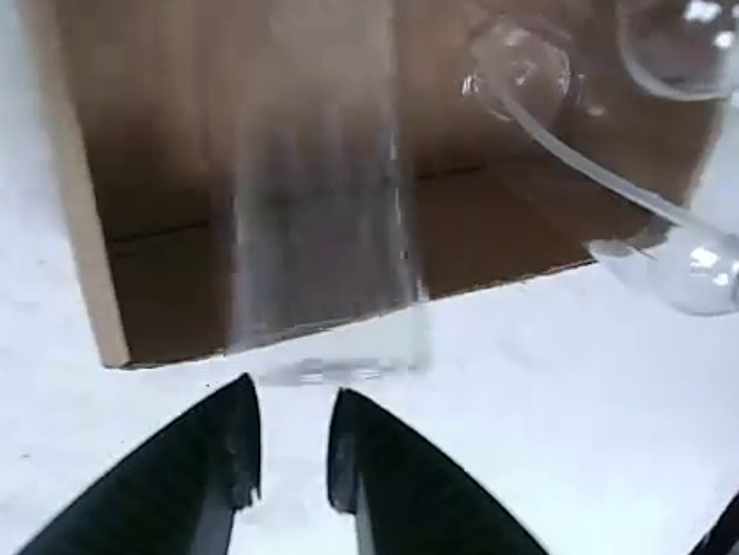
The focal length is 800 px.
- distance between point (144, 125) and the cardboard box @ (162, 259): 3.3 centimeters
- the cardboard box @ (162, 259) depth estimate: 20.1 centimeters
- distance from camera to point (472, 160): 24.3 centimeters
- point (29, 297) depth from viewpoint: 19.9 centimeters
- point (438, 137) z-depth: 23.3 centimeters
